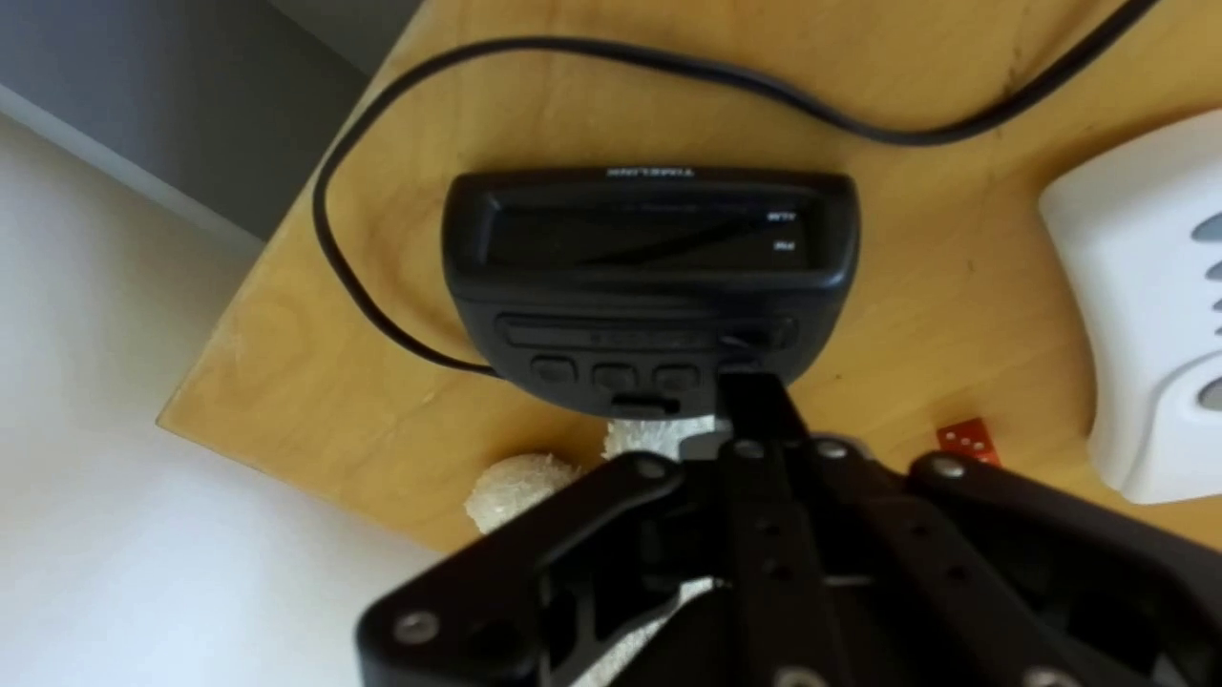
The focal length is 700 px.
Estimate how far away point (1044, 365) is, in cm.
22.1
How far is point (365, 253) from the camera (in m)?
0.208
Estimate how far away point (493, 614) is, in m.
0.088
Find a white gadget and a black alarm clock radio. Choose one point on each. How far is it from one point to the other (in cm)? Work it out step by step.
White gadget: at (1147, 286), depth ≈ 15.9 cm
Black alarm clock radio: at (620, 297), depth ≈ 15.9 cm
Offset across the image ≈ 11.9 cm
Depth offset = 15.9 − 15.9 = 0.0 cm
Straight-line distance = √(offset across the image² + depth offset²) = √(11.9² + 0.0²) = 11.9 cm
